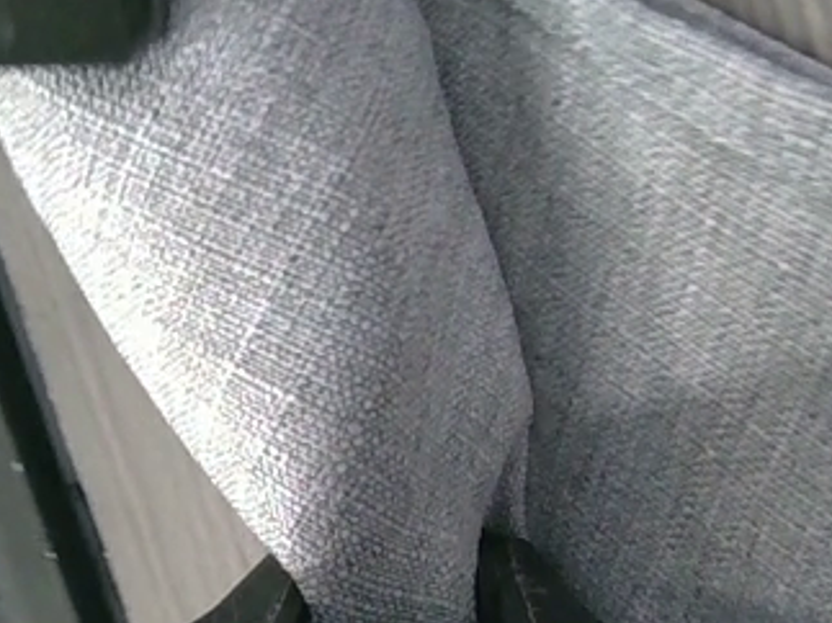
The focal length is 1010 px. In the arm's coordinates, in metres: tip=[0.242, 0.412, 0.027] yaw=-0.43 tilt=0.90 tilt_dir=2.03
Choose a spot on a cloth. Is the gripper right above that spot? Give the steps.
Cloth: pixel (459, 230)
Where the gripper would land: (468, 530)
Offset right in the picture ~ 0.012 m
Offset up in the picture ~ 0.049 m
Picture right, in the arm's axes = (cos(yaw), sin(yaw)) = (cos(-0.43), sin(-0.43)) = (0.909, -0.417)
Picture up, in the arm's axes = (-sin(yaw), cos(yaw)) = (0.417, 0.909)
Move = offset right * picture right + offset up * picture up = 0.012 * (0.909, -0.417) + 0.049 * (0.417, 0.909) = (0.031, 0.040) m
Goal = tip + move = (0.242, 0.412) + (0.031, 0.040) = (0.273, 0.452) m
Distance to move = sqrt(0.031**2 + 0.040**2) = 0.051 m
Lined up (within 0.02 m)? 0.051 >= 0.02, so no
